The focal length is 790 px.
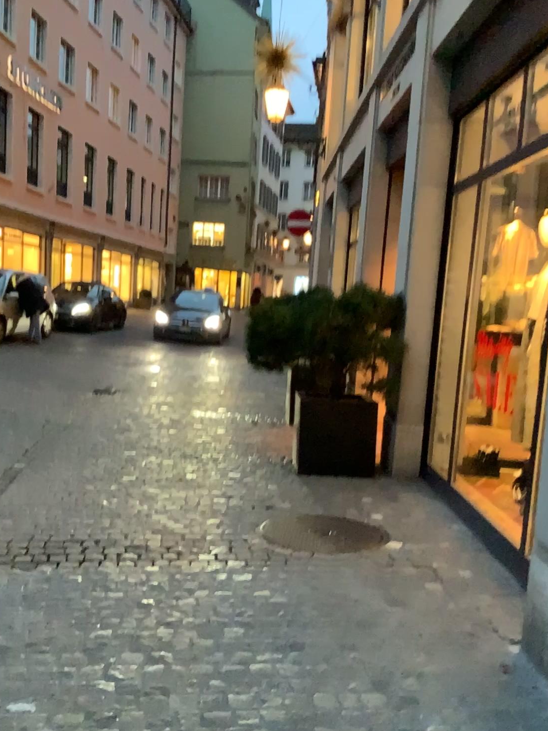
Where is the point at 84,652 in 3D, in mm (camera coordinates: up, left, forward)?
(-1042, 688, 2819)

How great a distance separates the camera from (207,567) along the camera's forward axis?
3.82m

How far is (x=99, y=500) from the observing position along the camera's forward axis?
4.87m

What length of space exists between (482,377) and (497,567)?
4.06 ft

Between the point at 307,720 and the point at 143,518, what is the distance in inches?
90.1

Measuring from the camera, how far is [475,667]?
2.89 m

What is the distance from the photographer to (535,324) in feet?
12.6

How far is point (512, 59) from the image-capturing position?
4516 mm

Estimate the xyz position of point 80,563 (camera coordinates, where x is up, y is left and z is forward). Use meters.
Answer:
(-0.96, 0.94, 3.78)

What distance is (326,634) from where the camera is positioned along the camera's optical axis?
3.10m

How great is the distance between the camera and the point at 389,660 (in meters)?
2.90

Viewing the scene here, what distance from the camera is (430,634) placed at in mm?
3162

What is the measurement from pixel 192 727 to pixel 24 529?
218 cm

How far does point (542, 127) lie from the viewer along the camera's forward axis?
13.3 ft

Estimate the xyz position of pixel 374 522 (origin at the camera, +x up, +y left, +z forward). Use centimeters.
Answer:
(-93, -60, 469)
